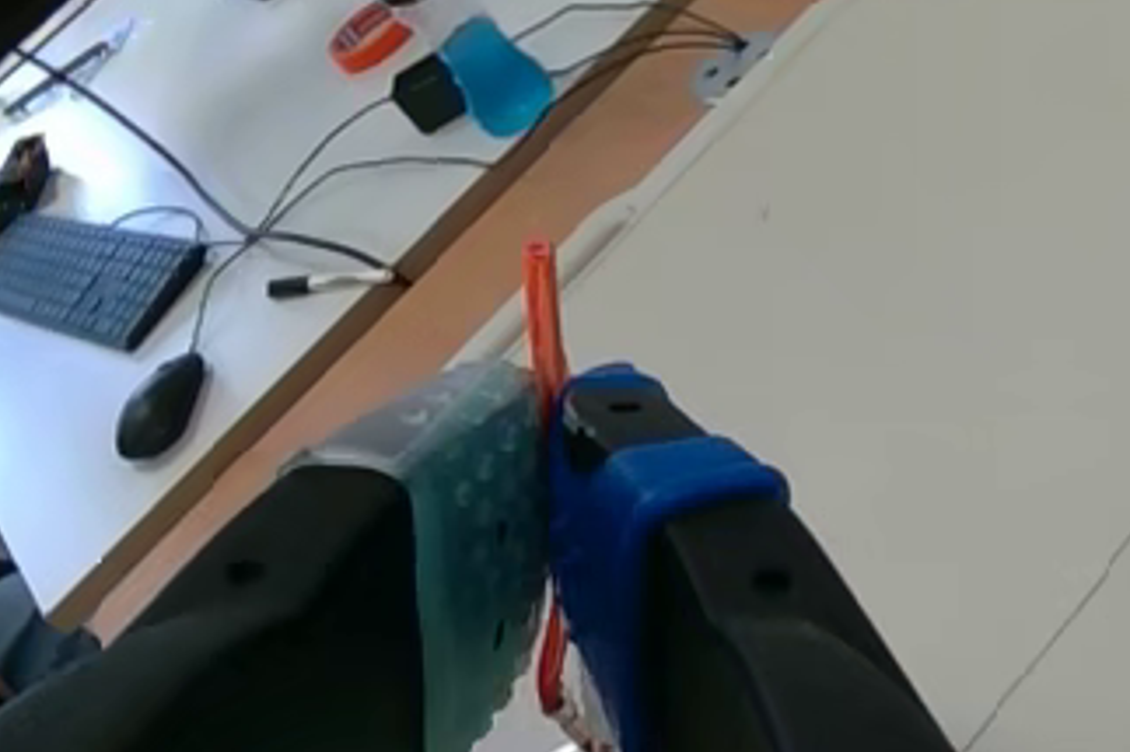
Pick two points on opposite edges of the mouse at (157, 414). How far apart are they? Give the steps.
True size: about 9.3 cm
Edges: (118, 454), (205, 368)
Size in the image = sqrt((205 - 118)^2 + (454 - 368)^2) = 122 px
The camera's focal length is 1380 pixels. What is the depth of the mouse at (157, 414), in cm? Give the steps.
Depth = focal length * true size / size in the image = 1380 * 9.3 / 122 = 105.2 cm
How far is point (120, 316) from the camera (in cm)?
121.6
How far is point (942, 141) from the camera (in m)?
0.483
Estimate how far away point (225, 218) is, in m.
1.244
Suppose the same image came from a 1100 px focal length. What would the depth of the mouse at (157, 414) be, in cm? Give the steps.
Depth = focal length * true size / size in the image = 1100 * 9.3 / 122 = 83.9 cm
